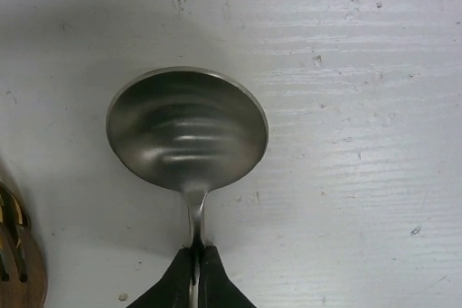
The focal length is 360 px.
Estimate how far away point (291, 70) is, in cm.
11.1
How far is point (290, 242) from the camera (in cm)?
14.7
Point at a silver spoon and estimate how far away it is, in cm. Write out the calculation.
Location: (188, 130)
Edges: (157, 185), (266, 119)
Size in pixels = sqrt((266 - 157)^2 + (185 - 119)^2) = 127 px
Actual size: about 4.3 cm
Distance from the camera = focal length * actual size / size in pixels = 360 * 4.3 / 127 = 12.2 cm
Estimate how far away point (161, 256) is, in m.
0.150
